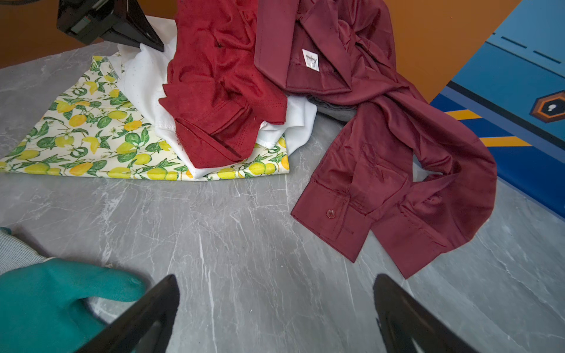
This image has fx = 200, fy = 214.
> Taking the teal glove at (48, 322) as the fixed target, in which direction, right or left, must the red cloth at (220, 99) travel within the frame?
(a) left (b) right
(a)
> Is the teal glove at (48, 322) located up or down from the red cloth at (220, 99), as seen in the picture?
(a) down (b) up
(a)
> Is the lemon-print cloth at (91, 137) inside the sphere of radius 20 centimeters centered on the gripper fingertips?
(a) No (b) Yes
(a)
